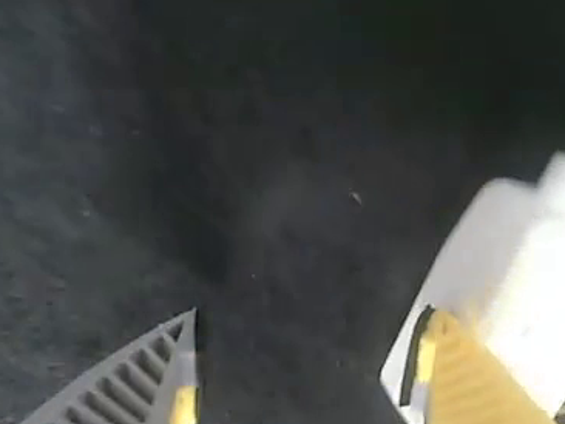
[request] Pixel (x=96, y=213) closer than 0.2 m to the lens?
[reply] yes
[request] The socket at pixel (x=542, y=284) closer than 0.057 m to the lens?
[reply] no
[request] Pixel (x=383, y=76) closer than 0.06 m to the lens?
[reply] no
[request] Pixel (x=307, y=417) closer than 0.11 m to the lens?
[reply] no
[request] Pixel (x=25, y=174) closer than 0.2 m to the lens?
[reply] yes
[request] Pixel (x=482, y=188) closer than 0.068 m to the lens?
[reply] no
